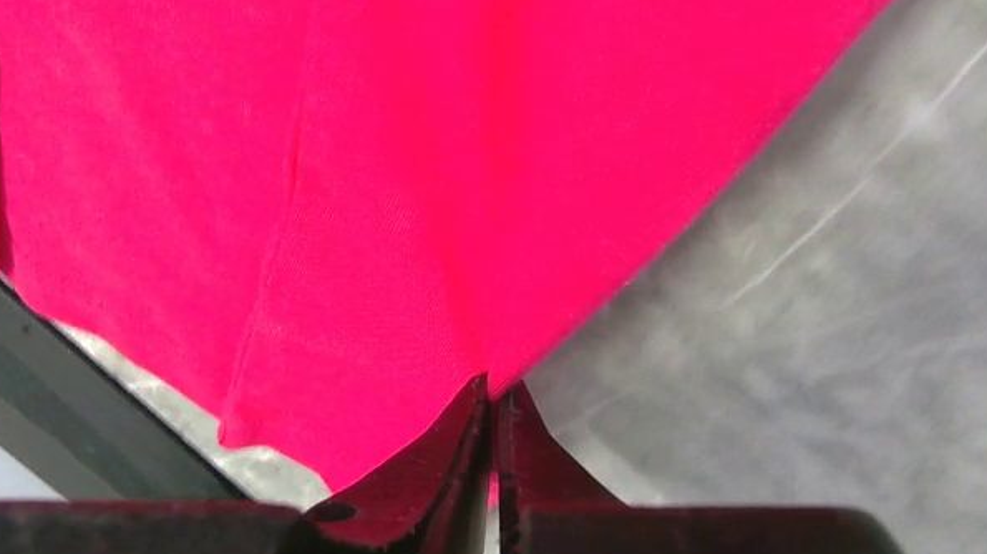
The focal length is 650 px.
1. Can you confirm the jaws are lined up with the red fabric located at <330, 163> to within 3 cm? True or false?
false
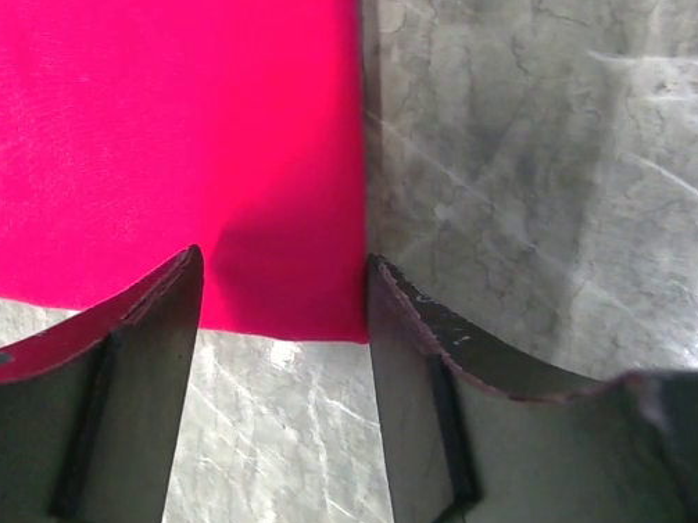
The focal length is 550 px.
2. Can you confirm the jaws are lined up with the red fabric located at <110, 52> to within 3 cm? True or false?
false
